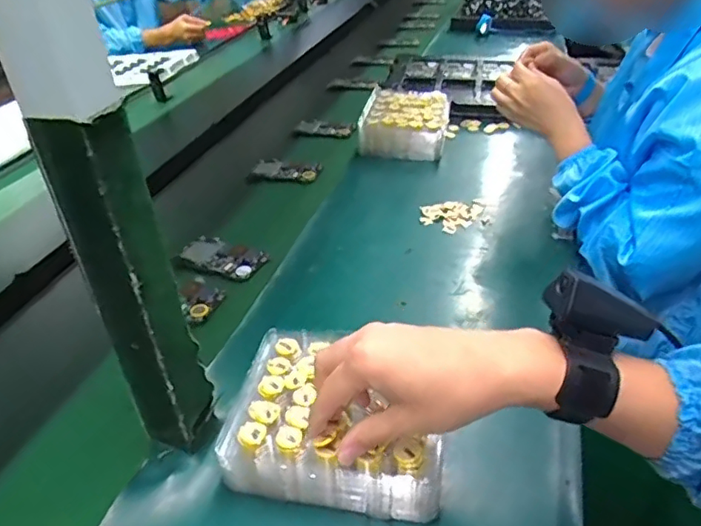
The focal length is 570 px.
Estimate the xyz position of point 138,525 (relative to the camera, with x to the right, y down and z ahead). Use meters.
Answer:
(-0.166, 0.205, 0.443)

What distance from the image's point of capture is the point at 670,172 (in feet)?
2.020

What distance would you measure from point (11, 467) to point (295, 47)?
180.2 cm

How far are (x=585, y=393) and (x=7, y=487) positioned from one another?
48.2 centimetres

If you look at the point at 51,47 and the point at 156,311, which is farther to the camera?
the point at 156,311

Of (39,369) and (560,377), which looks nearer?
(560,377)

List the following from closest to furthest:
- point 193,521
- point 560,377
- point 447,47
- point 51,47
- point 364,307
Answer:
1. point 51,47
2. point 560,377
3. point 193,521
4. point 364,307
5. point 447,47

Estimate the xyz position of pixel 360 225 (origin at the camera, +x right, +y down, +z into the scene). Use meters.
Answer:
(0.014, -0.053, 0.810)

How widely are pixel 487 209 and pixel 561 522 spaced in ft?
1.609

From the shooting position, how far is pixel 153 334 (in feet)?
1.354

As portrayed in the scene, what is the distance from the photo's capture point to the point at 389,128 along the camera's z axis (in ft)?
3.174

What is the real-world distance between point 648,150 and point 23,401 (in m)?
0.876

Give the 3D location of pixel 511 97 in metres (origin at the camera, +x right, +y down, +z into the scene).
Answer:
(0.214, -0.220, 0.756)

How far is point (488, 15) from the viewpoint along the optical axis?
5.333 ft

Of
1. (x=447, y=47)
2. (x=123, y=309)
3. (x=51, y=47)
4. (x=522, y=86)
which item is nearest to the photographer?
(x=51, y=47)

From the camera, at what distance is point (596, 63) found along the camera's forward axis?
1297 millimetres

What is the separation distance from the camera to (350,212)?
2.751ft

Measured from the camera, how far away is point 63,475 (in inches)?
19.78

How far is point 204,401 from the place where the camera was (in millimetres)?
480

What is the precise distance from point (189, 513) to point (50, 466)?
0.155 m

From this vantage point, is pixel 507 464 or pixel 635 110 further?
pixel 635 110

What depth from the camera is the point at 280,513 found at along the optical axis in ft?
1.484

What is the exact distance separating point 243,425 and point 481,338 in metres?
0.203
